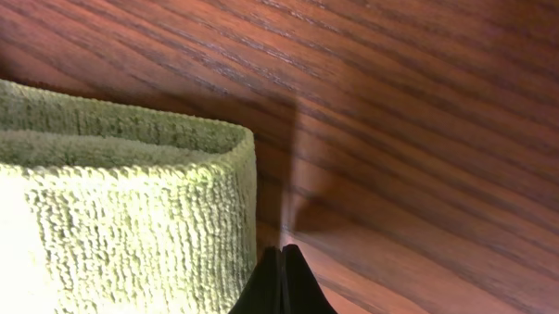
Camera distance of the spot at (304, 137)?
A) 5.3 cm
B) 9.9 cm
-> B
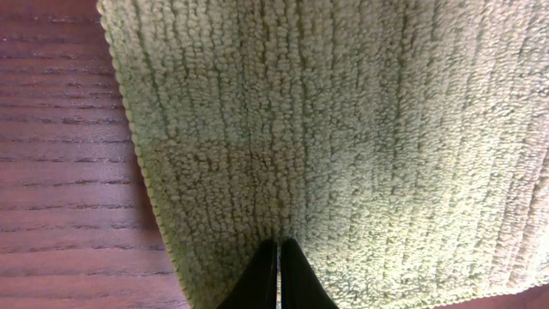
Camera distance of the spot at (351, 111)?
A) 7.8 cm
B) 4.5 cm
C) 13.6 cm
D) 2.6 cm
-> A
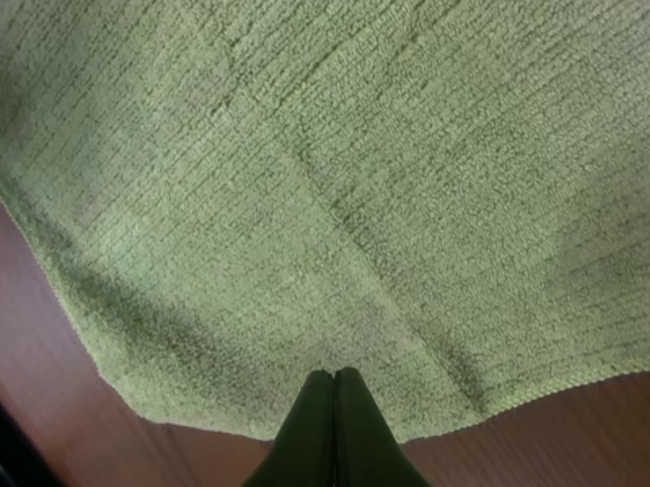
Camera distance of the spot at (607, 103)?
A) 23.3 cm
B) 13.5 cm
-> B
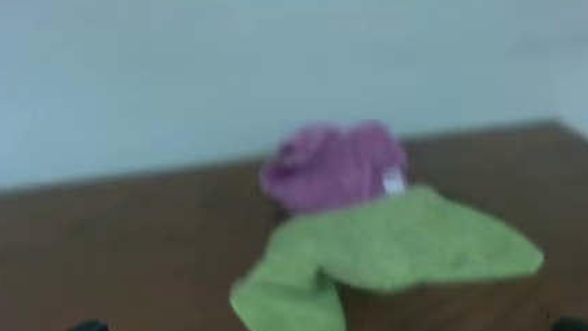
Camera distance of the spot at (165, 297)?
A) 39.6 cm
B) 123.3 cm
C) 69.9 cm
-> A
